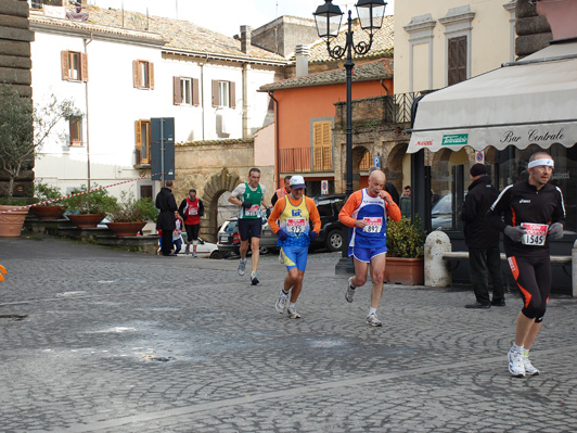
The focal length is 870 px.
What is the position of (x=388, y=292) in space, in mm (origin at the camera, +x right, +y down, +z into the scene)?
(1517, 1148, 13155)

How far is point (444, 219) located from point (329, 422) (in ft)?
32.0

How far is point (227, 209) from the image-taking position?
47.0m

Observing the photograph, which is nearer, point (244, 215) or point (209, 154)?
point (244, 215)

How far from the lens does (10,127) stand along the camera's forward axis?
2205cm

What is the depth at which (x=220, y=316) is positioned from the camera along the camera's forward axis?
34.4 feet

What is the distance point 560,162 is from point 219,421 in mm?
9514

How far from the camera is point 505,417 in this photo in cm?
580

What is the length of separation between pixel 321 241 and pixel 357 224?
17732mm

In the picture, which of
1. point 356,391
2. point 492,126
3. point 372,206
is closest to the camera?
point 356,391

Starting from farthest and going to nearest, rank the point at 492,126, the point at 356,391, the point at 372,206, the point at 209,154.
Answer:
1. the point at 209,154
2. the point at 492,126
3. the point at 372,206
4. the point at 356,391

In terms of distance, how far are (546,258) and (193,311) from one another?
4.96 metres

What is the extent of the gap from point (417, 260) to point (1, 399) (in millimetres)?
8883

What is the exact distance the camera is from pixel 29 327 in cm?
971

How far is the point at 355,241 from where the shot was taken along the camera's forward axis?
1002 cm

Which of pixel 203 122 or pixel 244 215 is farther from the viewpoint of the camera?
pixel 203 122

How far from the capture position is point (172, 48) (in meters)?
48.0

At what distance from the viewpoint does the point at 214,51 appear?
49883mm

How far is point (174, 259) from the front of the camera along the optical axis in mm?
19919

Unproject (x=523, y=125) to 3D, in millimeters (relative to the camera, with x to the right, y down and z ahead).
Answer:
(3455, -1341, 12830)

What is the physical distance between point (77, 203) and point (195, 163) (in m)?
21.4

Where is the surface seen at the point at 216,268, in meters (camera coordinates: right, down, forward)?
(-1.47, 1.06, 17.65)

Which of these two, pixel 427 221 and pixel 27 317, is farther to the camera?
pixel 427 221
